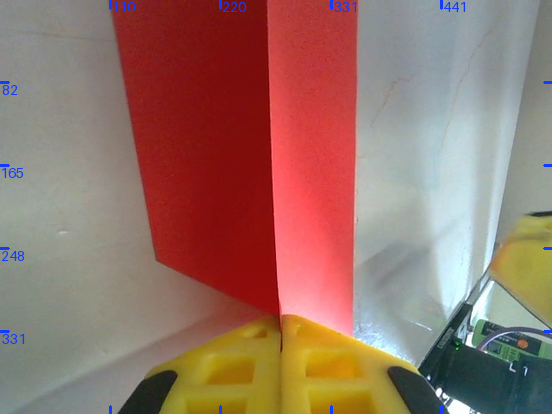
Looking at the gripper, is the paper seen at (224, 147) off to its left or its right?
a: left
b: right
a
